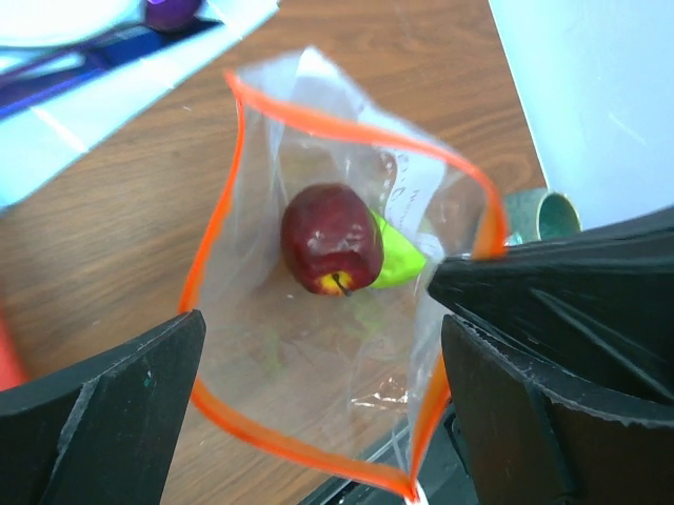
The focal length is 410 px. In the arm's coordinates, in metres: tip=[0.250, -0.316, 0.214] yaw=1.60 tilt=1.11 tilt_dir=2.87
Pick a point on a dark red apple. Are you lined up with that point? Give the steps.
Dark red apple: at (330, 238)
Spot straight below the gripper: (198, 327)
Offset right in the image ≈ 0.074 m
Offset up in the image ≈ 0.065 m
Image right, in the arm's axes = (cos(yaw), sin(yaw)) = (cos(1.60), sin(1.60)) = (-0.029, 1.000)
Image up, in the arm's axes = (-sin(yaw), cos(yaw)) = (-1.000, -0.029)
Move = offset right × image right + offset up × image up = 0.074 × (-0.029, 1.000) + 0.065 × (-1.000, -0.029) = (-0.067, 0.072) m
Target = tip + move = (0.250, -0.316) + (-0.067, 0.072) = (0.183, -0.244) m
Distance to move = √((-0.067)² + 0.072²) = 0.098 m
Lined up (within 0.02 m)? 0.098 ≥ 0.02, so no
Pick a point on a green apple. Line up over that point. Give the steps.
Green apple: at (398, 263)
Spot straight below the gripper: (198, 327)
Offset right in the image ≈ 0.162 m
Offset up in the image ≈ 0.057 m
Image right, in the arm's axes = (cos(yaw), sin(yaw)) = (cos(1.60), sin(1.60)) = (-0.029, 1.000)
Image up, in the arm's axes = (-sin(yaw), cos(yaw)) = (-1.000, -0.029)
Move = offset right × image right + offset up × image up = 0.162 × (-0.029, 1.000) + 0.057 × (-1.000, -0.029) = (-0.062, 0.160) m
Target = tip + move = (0.250, -0.316) + (-0.062, 0.160) = (0.188, -0.156) m
Distance to move = √((-0.062)² + 0.160²) = 0.172 m
Lined up before moving (within 0.02 m)? 0.172 ≥ 0.02, so no
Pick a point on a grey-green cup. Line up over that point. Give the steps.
Grey-green cup: at (553, 216)
Spot straight below the gripper: (198, 327)
Offset right in the image ≈ 0.382 m
Offset up in the image ≈ 0.131 m
Image right, in the arm's axes = (cos(yaw), sin(yaw)) = (cos(1.60), sin(1.60)) = (-0.029, 1.000)
Image up, in the arm's axes = (-sin(yaw), cos(yaw)) = (-1.000, -0.029)
Move = offset right × image right + offset up × image up = 0.382 × (-0.029, 1.000) + 0.131 × (-1.000, -0.029) = (-0.142, 0.378) m
Target = tip + move = (0.250, -0.316) + (-0.142, 0.378) = (0.108, 0.062) m
Distance to move = √((-0.142)² + 0.378²) = 0.404 m
Lined up before moving (within 0.02 m)? 0.404 ≥ 0.02, so no
